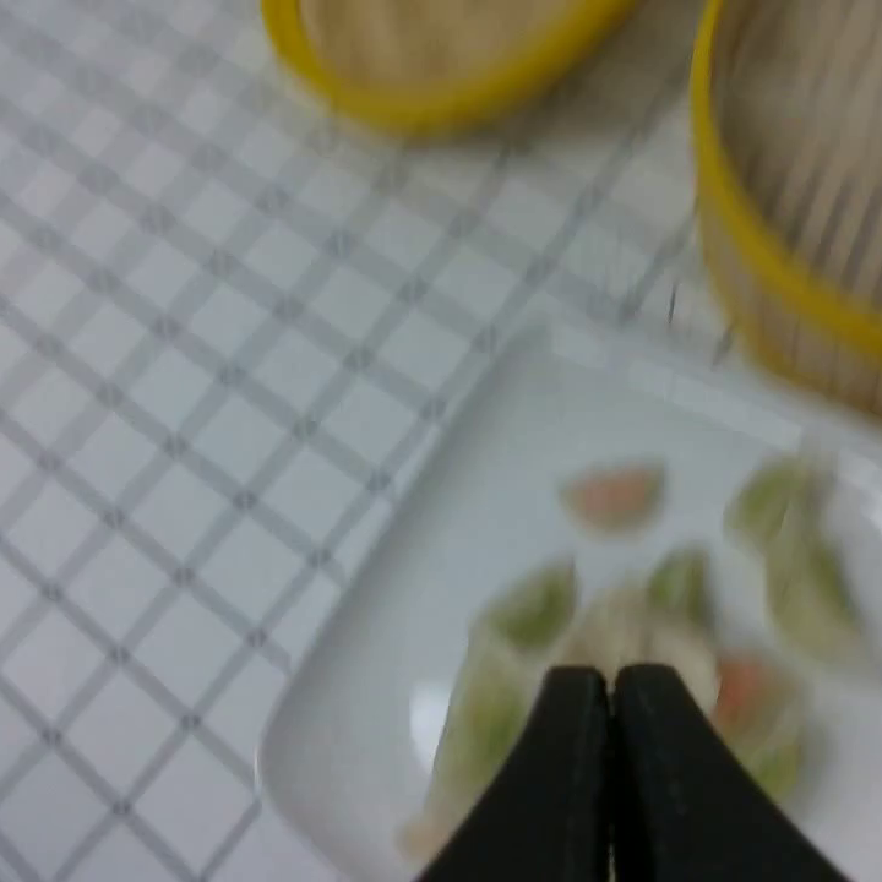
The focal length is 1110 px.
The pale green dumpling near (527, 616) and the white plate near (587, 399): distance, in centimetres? approx 10.4 centimetres
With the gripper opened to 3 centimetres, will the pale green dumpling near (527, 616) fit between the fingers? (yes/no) no
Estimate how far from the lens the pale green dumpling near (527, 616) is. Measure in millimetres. The camera is 455 millimetres from the pale green dumpling near (527, 616).
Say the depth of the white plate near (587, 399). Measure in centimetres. About 49.7 centimetres from the camera.
